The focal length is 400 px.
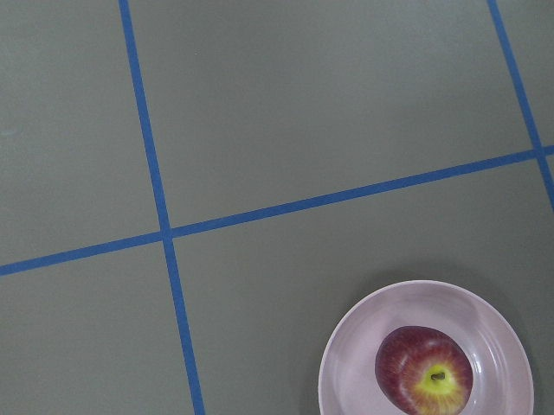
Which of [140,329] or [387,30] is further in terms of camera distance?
[387,30]

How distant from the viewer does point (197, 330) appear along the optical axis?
1.333 feet

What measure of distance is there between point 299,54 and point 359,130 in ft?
0.357

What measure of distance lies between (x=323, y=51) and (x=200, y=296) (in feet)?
0.973

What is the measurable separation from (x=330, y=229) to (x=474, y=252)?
0.497 ft

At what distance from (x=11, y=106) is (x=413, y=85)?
1.441 ft

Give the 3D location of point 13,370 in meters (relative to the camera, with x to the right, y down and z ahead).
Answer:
(-0.265, 0.162, 0.401)

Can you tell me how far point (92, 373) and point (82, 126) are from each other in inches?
10.10

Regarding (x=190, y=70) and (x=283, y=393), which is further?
(x=190, y=70)

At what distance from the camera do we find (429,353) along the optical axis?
338 mm

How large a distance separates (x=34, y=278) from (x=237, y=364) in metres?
0.227

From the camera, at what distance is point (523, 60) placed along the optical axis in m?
0.444

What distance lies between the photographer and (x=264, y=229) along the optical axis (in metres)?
0.419

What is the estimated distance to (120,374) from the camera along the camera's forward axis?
1.314ft

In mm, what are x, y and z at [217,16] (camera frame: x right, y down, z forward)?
(-66, -216, 450)

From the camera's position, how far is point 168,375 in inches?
15.76

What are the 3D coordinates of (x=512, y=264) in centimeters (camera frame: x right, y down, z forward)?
(24.4, 5.7, 41.5)

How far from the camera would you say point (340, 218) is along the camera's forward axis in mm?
421

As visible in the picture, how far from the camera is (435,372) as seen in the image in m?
0.335

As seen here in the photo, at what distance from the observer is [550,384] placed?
0.399 metres
